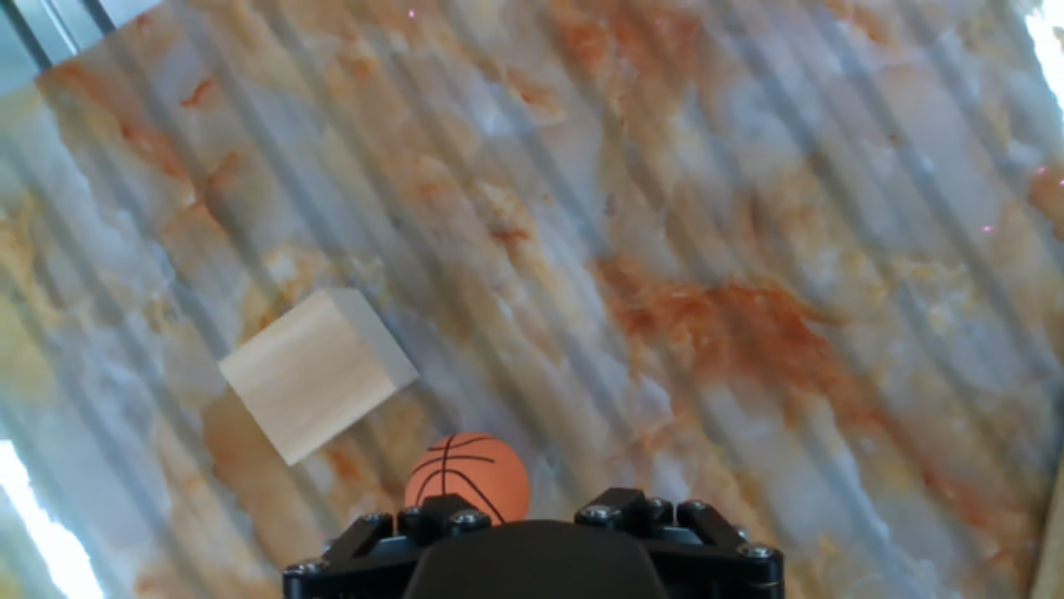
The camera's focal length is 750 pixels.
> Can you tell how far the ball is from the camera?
35.1cm
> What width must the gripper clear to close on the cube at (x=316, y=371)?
7.5cm
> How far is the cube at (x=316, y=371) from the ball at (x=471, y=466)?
8.4cm
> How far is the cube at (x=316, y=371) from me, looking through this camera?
34.5cm
